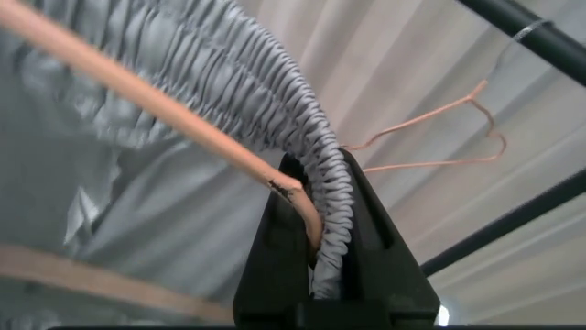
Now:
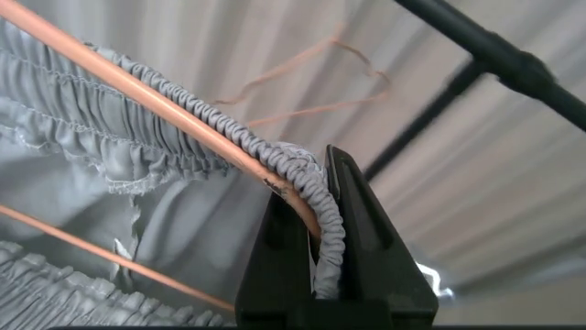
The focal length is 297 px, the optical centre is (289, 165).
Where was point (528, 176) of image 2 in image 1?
out of view
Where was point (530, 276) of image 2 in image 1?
out of view
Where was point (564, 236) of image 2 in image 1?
out of view
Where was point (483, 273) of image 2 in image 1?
out of view
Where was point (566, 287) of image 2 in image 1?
out of view
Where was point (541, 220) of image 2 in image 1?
out of view
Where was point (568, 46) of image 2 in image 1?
out of view
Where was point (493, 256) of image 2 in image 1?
out of view
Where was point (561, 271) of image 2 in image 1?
out of view
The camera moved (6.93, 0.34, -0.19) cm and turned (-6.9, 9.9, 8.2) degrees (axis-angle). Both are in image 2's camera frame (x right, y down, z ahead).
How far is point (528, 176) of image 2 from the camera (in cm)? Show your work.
Match in image 1: out of view, so can't triangulate
Depth ≈ 105.8 cm
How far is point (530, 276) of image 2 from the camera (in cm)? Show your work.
Match in image 1: out of view, so can't triangulate
Depth ≈ 125.8 cm
